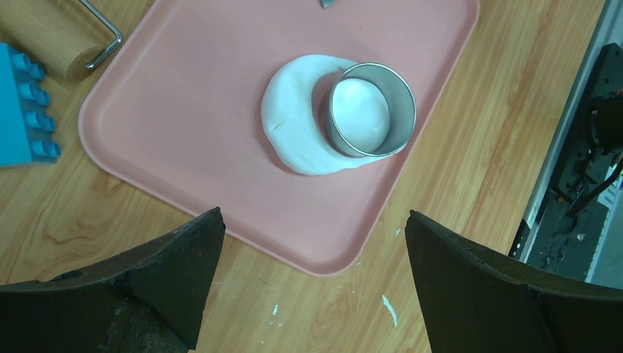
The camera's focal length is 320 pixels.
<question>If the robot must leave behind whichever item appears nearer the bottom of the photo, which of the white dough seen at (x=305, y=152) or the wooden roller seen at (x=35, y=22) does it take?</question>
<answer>the wooden roller</answer>
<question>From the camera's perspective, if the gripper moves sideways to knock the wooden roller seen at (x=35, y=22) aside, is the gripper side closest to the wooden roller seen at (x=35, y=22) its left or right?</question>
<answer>left</answer>
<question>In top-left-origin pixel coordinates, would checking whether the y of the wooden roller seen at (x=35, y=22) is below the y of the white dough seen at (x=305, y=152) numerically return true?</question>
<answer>yes</answer>
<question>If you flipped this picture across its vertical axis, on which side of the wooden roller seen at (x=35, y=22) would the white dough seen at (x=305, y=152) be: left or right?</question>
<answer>left</answer>
